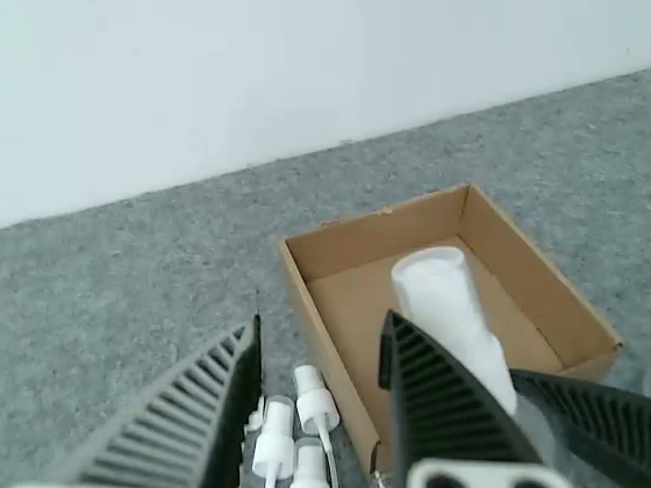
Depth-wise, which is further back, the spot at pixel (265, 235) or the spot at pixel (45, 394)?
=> the spot at pixel (265, 235)
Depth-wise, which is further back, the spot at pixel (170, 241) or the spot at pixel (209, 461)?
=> the spot at pixel (170, 241)
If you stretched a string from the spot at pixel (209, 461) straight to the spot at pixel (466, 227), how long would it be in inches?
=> 12.8 inches
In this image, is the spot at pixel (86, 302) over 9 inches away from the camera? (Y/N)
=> Y
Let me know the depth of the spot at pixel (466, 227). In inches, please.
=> 15.0 inches
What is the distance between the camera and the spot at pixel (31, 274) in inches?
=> 15.3 inches
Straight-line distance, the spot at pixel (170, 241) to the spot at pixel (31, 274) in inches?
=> 4.0 inches
